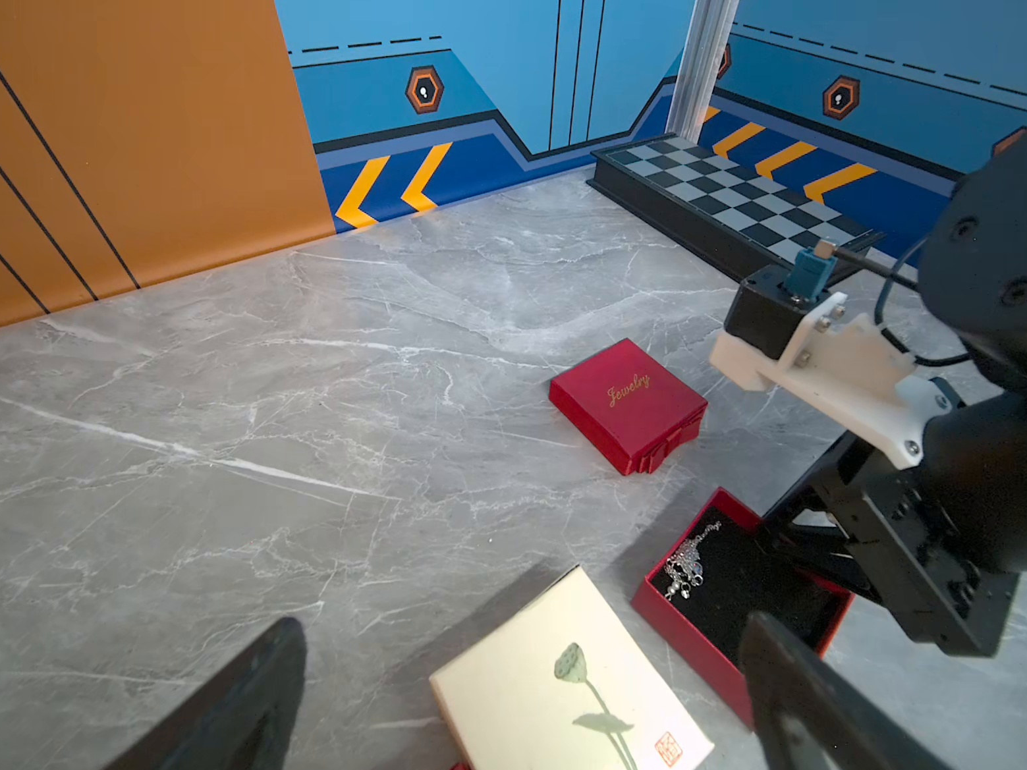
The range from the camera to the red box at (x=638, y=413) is 32.1 cm.
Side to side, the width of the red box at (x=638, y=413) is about 9.2 cm.
